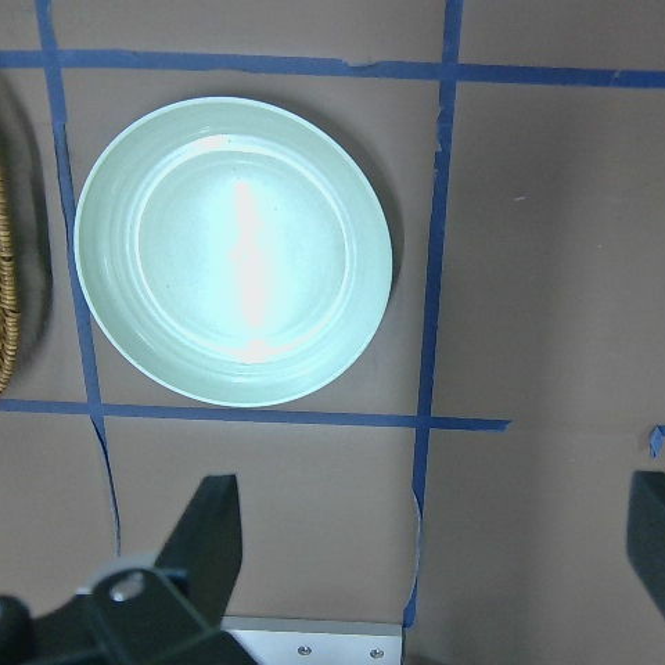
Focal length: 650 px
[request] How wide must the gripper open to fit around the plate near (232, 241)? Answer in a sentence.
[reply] The plate near (232, 241) is roughly 19.6 cm across.
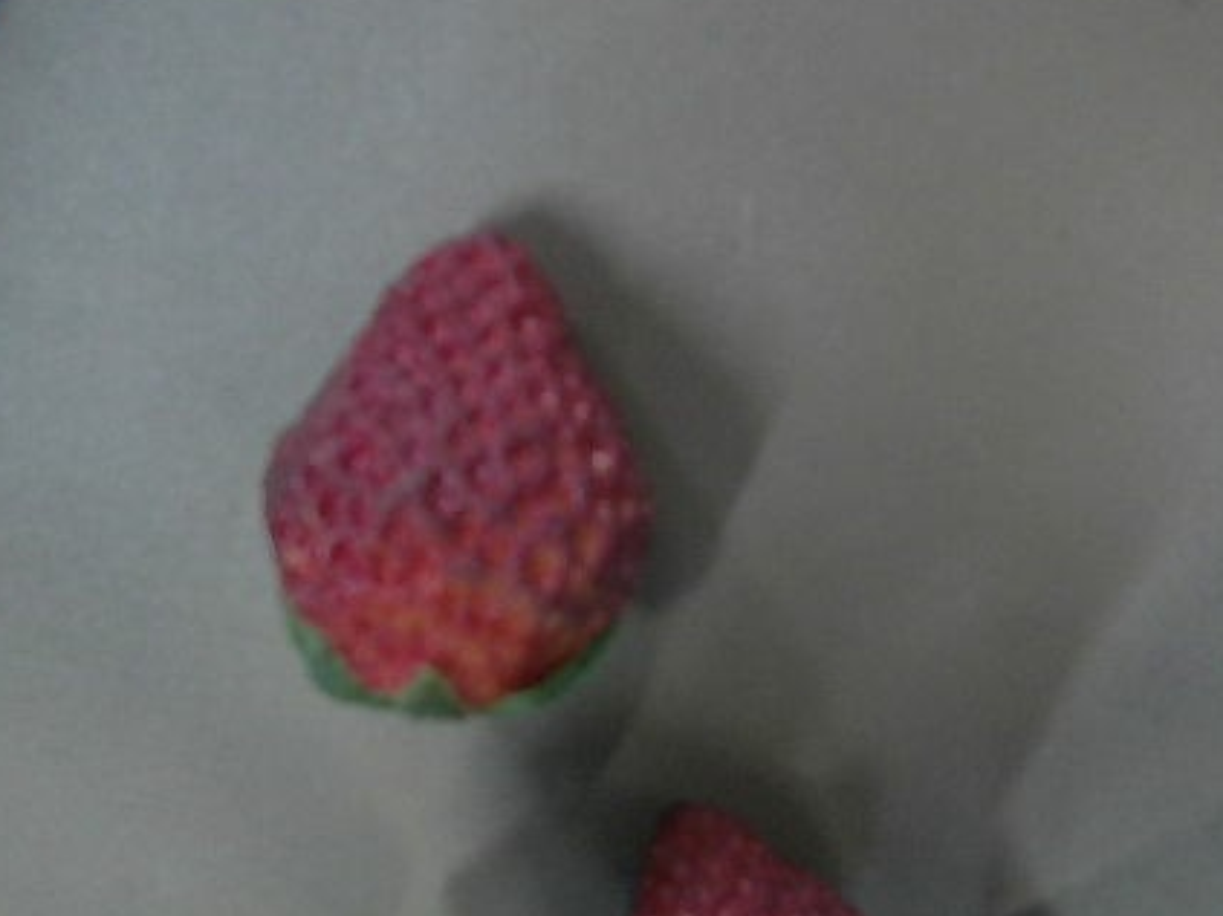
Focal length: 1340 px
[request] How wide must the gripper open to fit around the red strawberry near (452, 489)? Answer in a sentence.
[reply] The red strawberry near (452, 489) is roughly 2.9 cm across.
